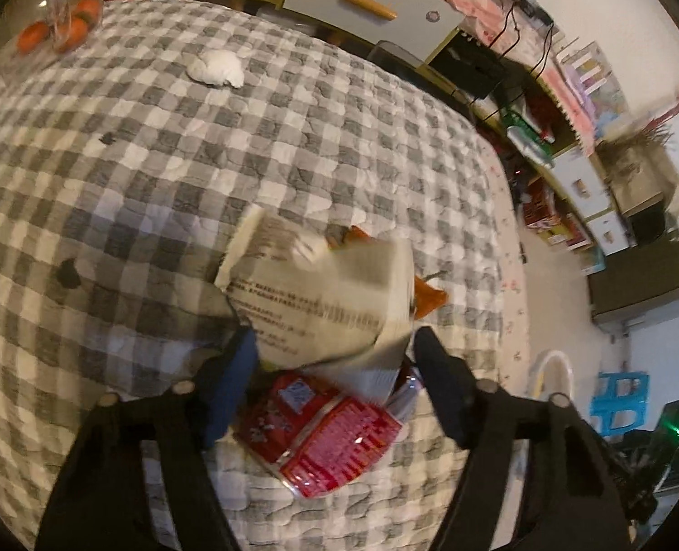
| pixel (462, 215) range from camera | 22.9 centimeters. |
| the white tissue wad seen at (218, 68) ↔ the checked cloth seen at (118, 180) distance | 10.3 centimeters. |
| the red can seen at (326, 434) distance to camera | 9.5 centimeters. |
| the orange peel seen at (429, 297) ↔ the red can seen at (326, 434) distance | 9.9 centimeters. |
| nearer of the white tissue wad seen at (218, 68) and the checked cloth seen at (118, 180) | The checked cloth. |
